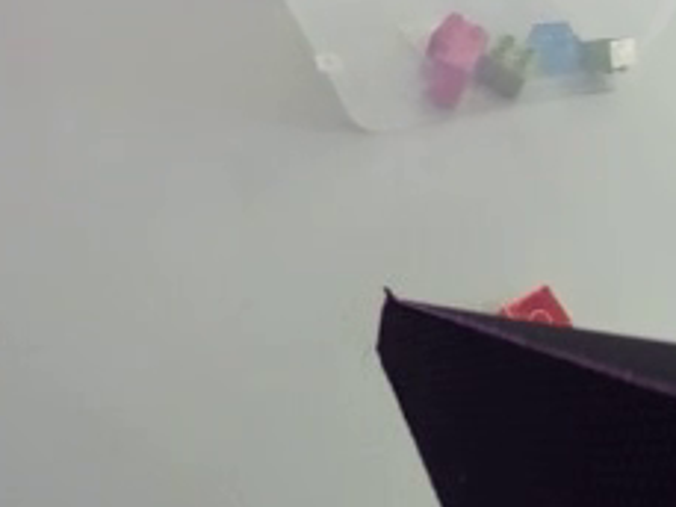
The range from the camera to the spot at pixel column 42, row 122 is 344 mm.
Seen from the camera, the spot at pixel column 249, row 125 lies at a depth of 373 mm.
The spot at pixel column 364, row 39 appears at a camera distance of 431 mm.
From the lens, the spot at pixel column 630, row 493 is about 61 mm away.
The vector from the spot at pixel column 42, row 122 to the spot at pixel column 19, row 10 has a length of 109 mm.
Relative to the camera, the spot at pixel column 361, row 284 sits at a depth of 334 mm.
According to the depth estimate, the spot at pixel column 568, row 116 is 434 mm from the camera.
